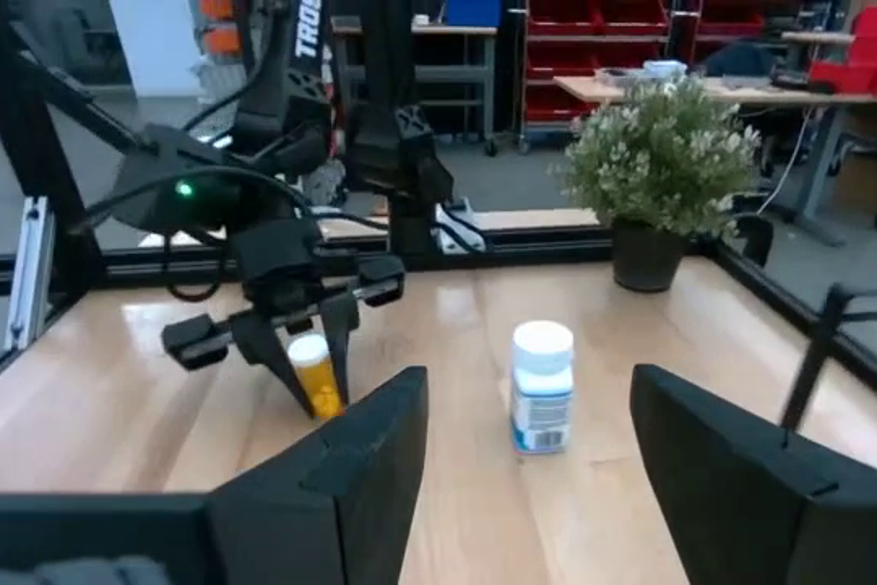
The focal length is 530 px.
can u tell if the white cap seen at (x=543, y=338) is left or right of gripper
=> Right for the white cap seen at (x=543, y=338).
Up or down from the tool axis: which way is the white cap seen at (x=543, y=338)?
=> You'd move down.
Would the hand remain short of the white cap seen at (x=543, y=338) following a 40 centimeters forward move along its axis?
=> no
